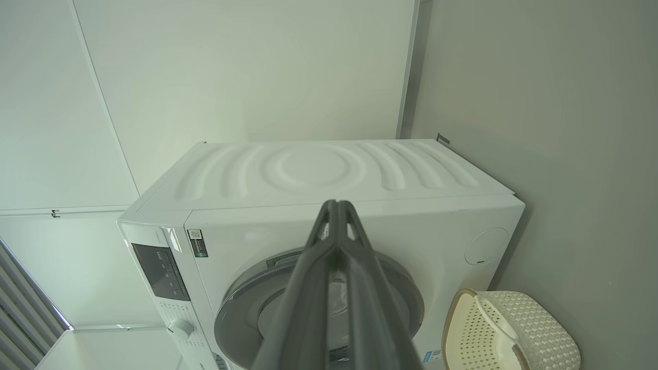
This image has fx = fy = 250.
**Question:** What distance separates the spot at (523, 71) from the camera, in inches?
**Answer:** Approximately 19.8 in.

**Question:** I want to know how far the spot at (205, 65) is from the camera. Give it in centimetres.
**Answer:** Approximately 83.5 cm.

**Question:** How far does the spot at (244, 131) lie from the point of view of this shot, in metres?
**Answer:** Approximately 0.945 m.

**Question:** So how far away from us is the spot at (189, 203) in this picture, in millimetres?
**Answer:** Approximately 455 mm.

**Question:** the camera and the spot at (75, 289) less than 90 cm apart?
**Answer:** No.

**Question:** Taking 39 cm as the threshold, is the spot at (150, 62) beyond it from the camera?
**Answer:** Yes.

